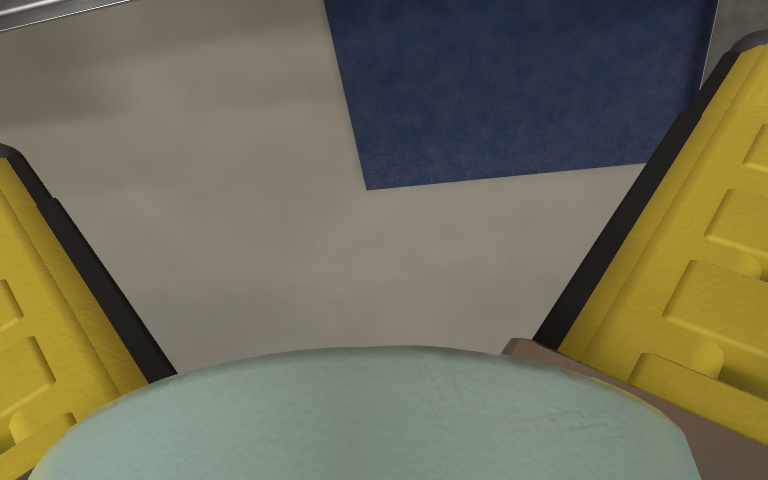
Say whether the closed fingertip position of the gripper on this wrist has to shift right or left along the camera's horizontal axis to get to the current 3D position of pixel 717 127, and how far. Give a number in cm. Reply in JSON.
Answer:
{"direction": "right", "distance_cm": 4.5}

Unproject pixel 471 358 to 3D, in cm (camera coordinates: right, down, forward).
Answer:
(0.6, 0.9, 4.8)

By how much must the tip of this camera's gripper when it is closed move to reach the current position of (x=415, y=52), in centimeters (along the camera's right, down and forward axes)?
(7.3, -40.7, 136.9)

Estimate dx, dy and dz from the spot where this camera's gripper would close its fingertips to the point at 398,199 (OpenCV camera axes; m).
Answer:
(0.042, -0.097, 1.700)

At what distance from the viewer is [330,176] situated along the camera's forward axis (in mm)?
1766

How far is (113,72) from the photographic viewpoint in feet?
5.12

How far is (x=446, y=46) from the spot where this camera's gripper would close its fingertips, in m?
1.43

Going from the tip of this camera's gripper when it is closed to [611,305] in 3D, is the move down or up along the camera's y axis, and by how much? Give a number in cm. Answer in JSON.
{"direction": "down", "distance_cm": 2.1}

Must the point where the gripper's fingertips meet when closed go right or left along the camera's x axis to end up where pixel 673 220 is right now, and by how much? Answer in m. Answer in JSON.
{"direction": "right", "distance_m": 0.035}

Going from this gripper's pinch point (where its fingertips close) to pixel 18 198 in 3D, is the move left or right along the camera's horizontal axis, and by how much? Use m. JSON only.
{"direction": "left", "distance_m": 0.052}

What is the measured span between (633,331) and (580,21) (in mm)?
1494

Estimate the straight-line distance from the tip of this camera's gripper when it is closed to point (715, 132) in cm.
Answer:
5.6

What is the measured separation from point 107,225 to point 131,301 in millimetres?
347

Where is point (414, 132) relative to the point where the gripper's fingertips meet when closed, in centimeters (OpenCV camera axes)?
(7.8, -25.3, 152.4)

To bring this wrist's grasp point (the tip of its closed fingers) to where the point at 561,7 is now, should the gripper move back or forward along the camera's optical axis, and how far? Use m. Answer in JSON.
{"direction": "forward", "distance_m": 1.284}

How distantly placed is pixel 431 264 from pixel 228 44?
874 millimetres

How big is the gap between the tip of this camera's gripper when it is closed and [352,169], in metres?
1.64

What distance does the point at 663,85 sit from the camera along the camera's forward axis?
152.8cm

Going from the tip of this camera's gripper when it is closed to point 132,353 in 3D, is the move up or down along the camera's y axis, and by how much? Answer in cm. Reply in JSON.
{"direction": "down", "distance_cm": 2.7}

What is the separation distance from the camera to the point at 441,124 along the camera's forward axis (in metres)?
1.62
